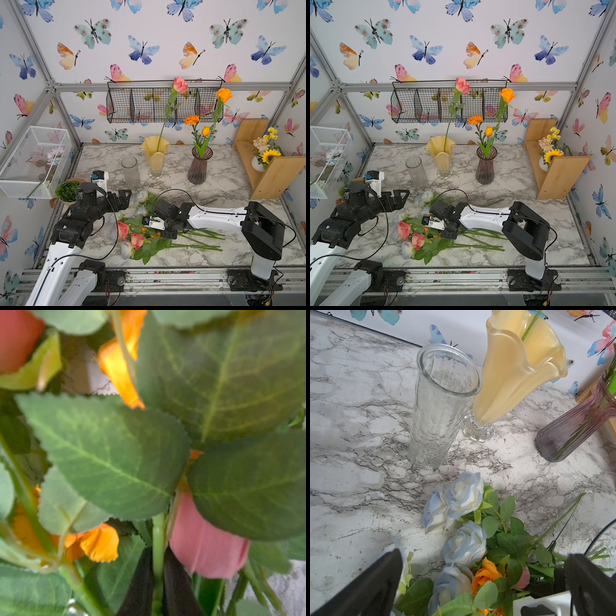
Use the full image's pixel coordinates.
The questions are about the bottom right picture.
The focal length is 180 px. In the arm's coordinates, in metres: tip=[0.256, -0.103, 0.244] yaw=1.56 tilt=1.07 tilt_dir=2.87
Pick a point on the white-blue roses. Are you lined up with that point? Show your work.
White-blue roses: pixel (465, 493)
Going straight down, the gripper lands at: (421, 570)
Gap right in the picture ≈ 0.033 m
Gap up in the picture ≈ 0.089 m
Picture right, in the arm's axes = (cos(yaw), sin(yaw)) = (cos(1.56), sin(1.56)) = (0.011, 1.000)
Picture up, in the arm's axes = (-sin(yaw), cos(yaw)) = (-1.000, 0.011)
Move = gap right * picture right + gap up * picture up = 0.033 * (0.011, 1.000) + 0.089 * (-1.000, 0.011) = (-0.089, 0.034) m
Target = tip + move = (0.256, -0.103) + (-0.089, 0.034) = (0.167, -0.069) m
Distance to move = sqrt((-0.089)^2 + 0.034^2) = 0.095 m
Lined up (within 0.02 m)? 0.095 >= 0.02, so no
